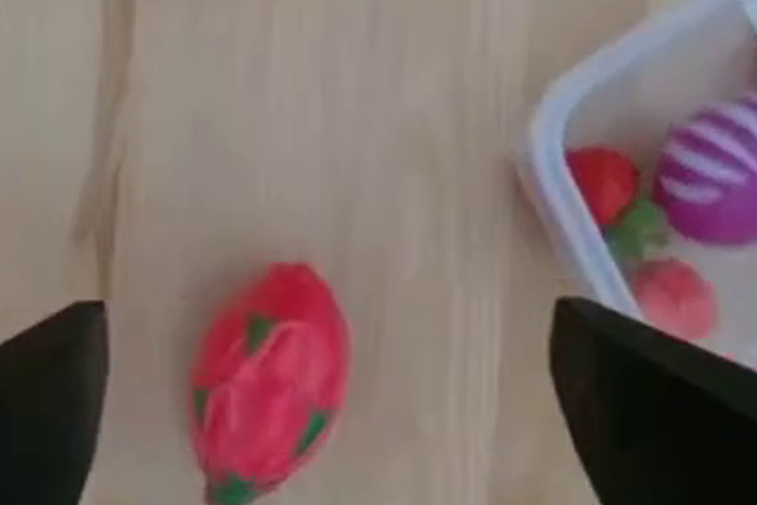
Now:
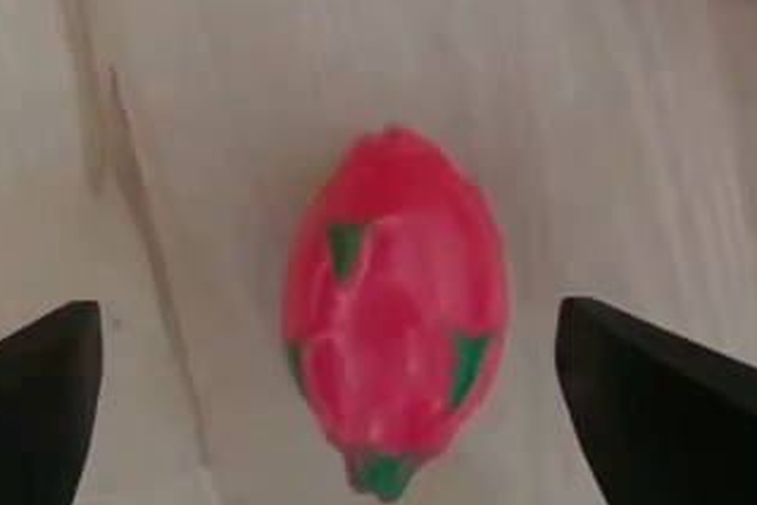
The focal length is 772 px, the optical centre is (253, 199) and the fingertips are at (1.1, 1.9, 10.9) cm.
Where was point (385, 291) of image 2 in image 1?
[275, 369]
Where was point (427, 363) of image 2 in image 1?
[286, 423]
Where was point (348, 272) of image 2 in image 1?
[255, 350]
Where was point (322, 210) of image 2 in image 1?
[246, 305]
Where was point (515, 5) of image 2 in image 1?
[396, 207]
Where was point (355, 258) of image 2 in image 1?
[262, 342]
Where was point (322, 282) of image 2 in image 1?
[235, 351]
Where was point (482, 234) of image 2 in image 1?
[341, 348]
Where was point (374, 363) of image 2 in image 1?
[252, 415]
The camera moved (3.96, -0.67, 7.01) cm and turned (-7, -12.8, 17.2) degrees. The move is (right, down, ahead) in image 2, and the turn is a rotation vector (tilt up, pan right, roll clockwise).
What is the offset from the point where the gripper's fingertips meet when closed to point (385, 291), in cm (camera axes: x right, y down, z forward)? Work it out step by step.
In image 1: (275, 369)
Lens distortion: small
Corrected for the turn = (275, 369) rotated by (7, 12.8, -17.2) degrees = (484, 237)
Shift in x = 484 - 385 = 99 px
Pixels from centre = 484 - 253 = 231 px
Depth = (focal length * move right - pixels from centre * move ahead) / shift = (772 * 3.96 - 231 * 7.01) / 99 = (3057.12 - 1619.31) / 99 = 1437.81 / 99 = 14.5 cm
Right of the camera = (x - centre x) * depth / focal length = (385 - 253) * 14.5 / 772 = 2.5 cm
Down from the camera = (y - centre y) * depth / focal length = (291 - 199) * 14.5 / 772 = 1.7 cm
Offset = (right, down, depth) - fingertips = (2.5, 1.7, 14.5) - (1.1, 1.9, 10.9) = (1.4, -0.2, 3.6) cm
Between the fingers? no
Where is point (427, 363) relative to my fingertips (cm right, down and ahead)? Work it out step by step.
In image 1: (286, 423)
Lens distortion: small
Corrected for the turn = (286, 423) rotated by (7, 12.8, -17.2) degrees = (511, 286)
Shift in x = 511 - 427 = 84 px
Pixels from centre = 511 - 253 = 258 px
Depth = (focal length * move right - pixels from centre * move ahead) / shift = (772 * 3.96 - 258 * 7.01) / 84 = (3057.12 - 1808.58) / 84 = 1248.54 / 84 = 14.9 cm
Right of the camera = (x - centre x) * depth / focal length = (427 - 253) * 14.9 / 772 = 3.4 cm
Down from the camera = (y - centre y) * depth / focal length = (363 - 199) * 14.9 / 772 = 3.2 cm
Offset = (right, down, depth) - fingertips = (3.4, 3.2, 14.9) - (1.1, 1.9, 10.9) = (2.3, 1.3, 4.0) cm
Between the fingers? no
